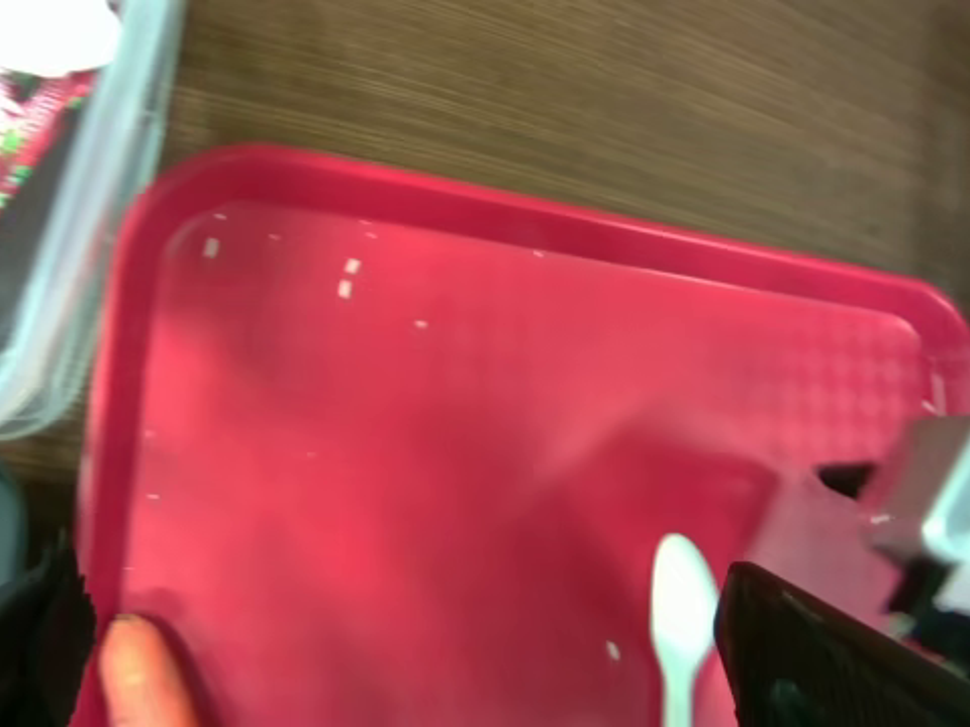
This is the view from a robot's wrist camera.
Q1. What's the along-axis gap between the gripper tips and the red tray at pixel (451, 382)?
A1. ~150 mm

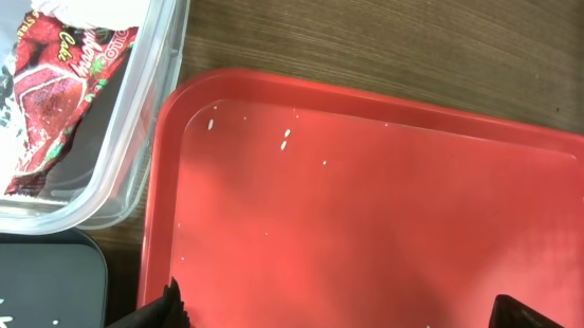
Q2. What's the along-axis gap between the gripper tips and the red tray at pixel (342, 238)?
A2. ~133 mm

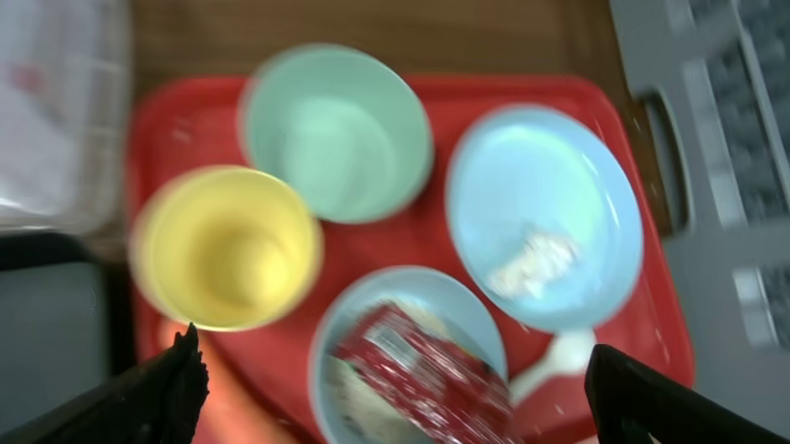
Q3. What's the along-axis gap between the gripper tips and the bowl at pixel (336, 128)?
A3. ~232 mm

